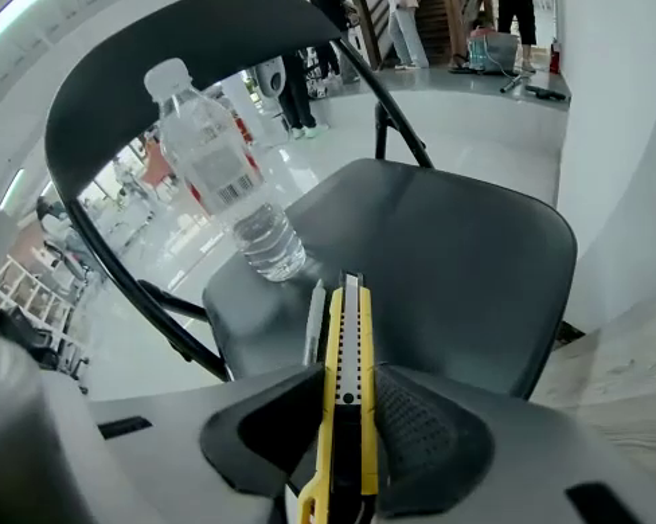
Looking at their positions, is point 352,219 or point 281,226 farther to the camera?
point 352,219

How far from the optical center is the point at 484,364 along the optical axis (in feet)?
0.362

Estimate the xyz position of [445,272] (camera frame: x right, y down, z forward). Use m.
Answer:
(0.108, 0.009, 0.167)

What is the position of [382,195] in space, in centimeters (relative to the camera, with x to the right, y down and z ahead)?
(7.6, -9.5, 27.2)

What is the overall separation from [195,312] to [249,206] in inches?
7.80

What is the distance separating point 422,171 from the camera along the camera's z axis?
0.904 feet

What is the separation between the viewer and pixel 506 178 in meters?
0.689

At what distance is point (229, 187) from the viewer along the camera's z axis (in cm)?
15.0

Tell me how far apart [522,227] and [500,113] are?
126.0 cm

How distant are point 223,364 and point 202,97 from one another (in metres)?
0.261

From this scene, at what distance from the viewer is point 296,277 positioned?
0.235 m

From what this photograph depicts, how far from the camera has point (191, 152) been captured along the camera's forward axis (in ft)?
0.405

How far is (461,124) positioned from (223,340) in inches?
61.59

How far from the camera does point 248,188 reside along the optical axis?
0.526 feet

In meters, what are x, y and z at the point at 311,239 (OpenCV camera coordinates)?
(-0.023, -0.029, 0.269)

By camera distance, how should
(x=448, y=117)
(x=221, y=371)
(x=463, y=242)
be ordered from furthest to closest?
(x=448, y=117), (x=221, y=371), (x=463, y=242)

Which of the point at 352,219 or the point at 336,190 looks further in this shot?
the point at 336,190

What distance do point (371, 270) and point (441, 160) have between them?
1.101 meters

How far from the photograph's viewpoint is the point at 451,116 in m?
0.993

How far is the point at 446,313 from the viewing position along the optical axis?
0.145m

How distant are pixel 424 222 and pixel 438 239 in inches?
1.25

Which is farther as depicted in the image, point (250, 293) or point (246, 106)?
point (246, 106)

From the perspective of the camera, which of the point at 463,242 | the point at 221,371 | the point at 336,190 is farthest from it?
the point at 336,190
